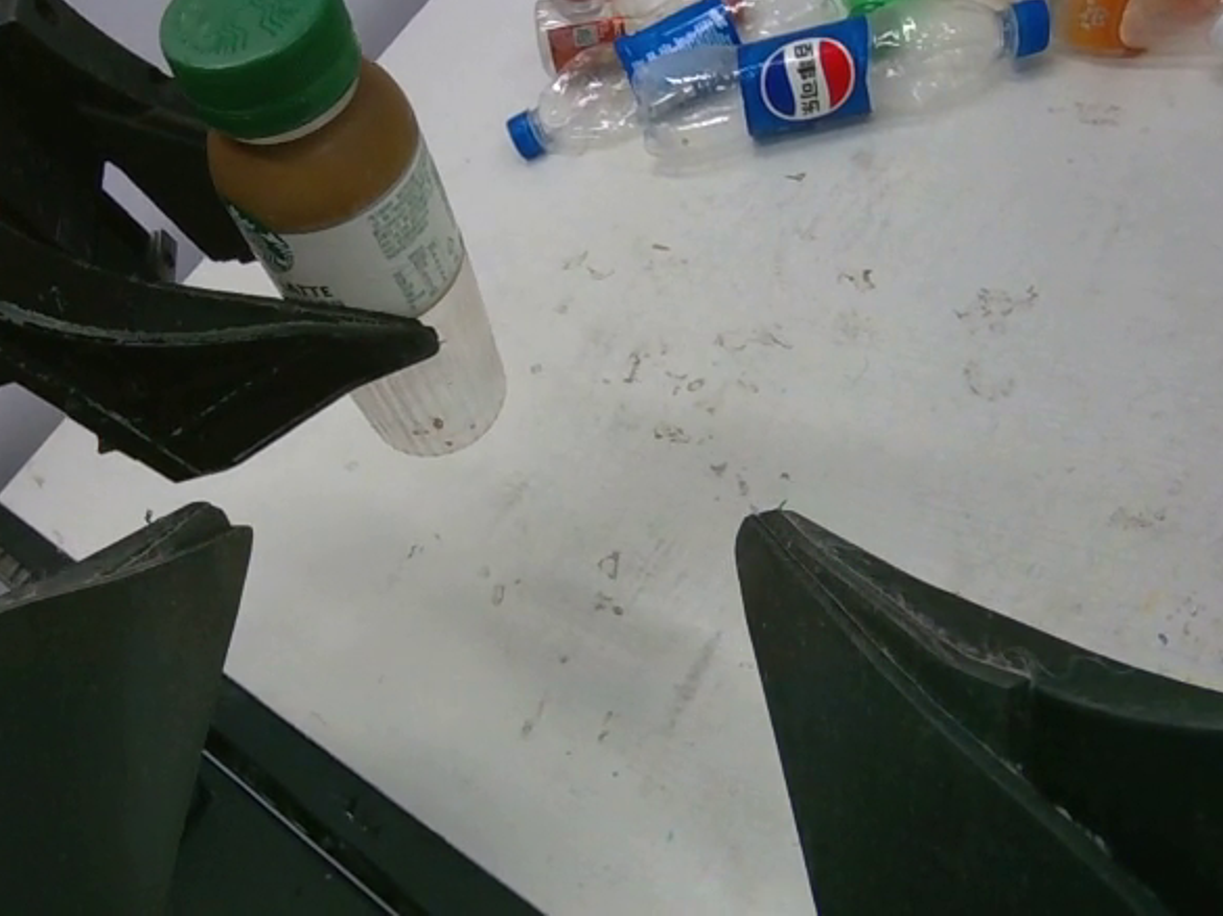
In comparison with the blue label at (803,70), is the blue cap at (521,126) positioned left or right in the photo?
Left.
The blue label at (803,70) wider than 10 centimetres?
No.
